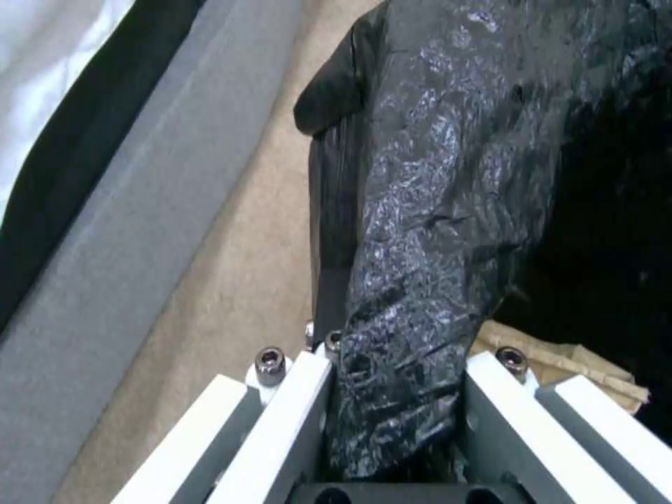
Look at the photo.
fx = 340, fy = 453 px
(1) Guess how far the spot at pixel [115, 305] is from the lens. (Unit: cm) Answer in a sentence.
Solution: The spot at pixel [115, 305] lies at roughly 39.7 centimetres from the camera.
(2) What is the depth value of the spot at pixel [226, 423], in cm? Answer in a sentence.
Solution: From where the picture was taken, the spot at pixel [226, 423] is about 7.6 centimetres away.
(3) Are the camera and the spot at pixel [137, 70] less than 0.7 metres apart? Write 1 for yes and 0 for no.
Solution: 1
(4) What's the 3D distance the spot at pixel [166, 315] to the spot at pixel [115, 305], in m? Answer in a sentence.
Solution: The vector from the spot at pixel [166, 315] to the spot at pixel [115, 305] has a length of 0.097 metres.
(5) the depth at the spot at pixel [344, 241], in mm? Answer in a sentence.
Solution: Seen from the camera, the spot at pixel [344, 241] lies at a depth of 137 millimetres.
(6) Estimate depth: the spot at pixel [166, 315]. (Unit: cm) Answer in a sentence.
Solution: The spot at pixel [166, 315] appears at a camera distance of 49.1 centimetres.
